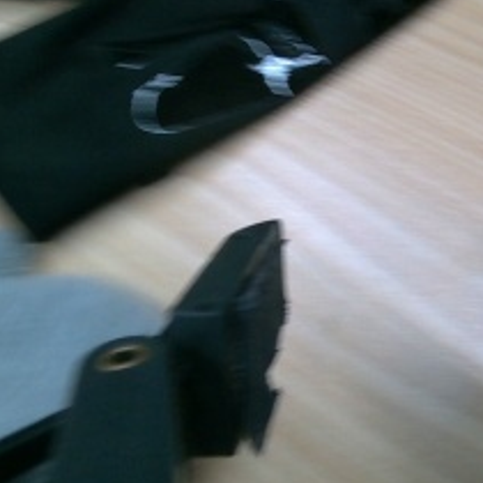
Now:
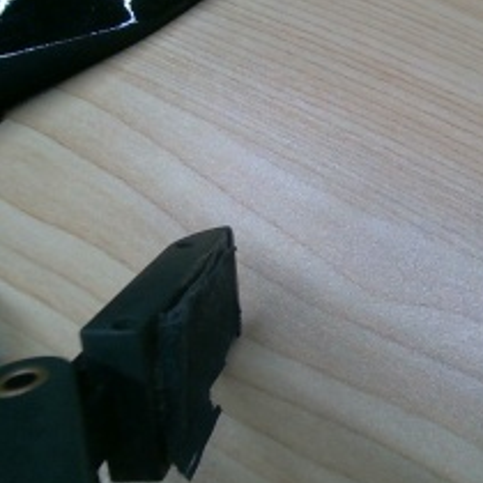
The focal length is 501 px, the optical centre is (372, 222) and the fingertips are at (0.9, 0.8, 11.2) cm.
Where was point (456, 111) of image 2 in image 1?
out of view
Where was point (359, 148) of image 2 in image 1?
[462, 215]
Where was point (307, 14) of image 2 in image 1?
[420, 96]
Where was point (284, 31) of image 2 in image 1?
[402, 110]
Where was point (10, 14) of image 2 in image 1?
[182, 89]
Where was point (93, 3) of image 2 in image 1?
[245, 80]
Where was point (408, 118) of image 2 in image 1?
out of view
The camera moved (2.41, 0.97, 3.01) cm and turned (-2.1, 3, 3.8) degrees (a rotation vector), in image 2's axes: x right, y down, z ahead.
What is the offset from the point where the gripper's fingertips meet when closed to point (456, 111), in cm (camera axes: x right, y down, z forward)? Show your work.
In image 1: out of view, so can't triangulate
Estimated depth ≈ 13.4 cm
Right of the camera = (x − centre x) × depth / focal length = (456 − 372) × 13.4 / 501 = 2.2 cm
Down from the camera = (y − centre y) × depth / focal length = (111 − 222) × 13.4 / 501 = -3.0 cm
Offset = (right, down, depth) − fingertips = (2.2, -3.0, 13.4) − (0.9, 0.8, 11.2) = (1.3, -3.8, 2.2) cm
Would closing now pinch that exact spot? no
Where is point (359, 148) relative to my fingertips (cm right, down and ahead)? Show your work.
In image 1: (462, 215)
Lens distortion: small
With the camera's turn undone = (462, 215) rotated by (2.1, -3, -3.8) degrees = (434, 192)
Shift in x = 434 − 359 = 75 px
Pixels from centre = 434 − 372 = 62 px
Depth = (focal length × move right − pixels from centre × move ahead) / shift = (501 × 2.41 − 62 × 3.01) / 75 = (1207.41 − 186.62) / 75 = 1020.79 / 75 = 13.6 cm
Right of the camera = (x − centre x) × depth / focal length = (359 − 372) × 13.6 / 501 = -0.4 cm
Down from the camera = (y − centre y) × depth / focal length = (148 − 222) × 13.6 / 501 = -2.0 cm
Offset = (right, down, depth) − fingertips = (-0.4, -2.0, 13.6) − (0.9, 0.8, 11.2) = (-1.3, -2.8, 2.4) cm
Would closing now pinch that exact spot? no
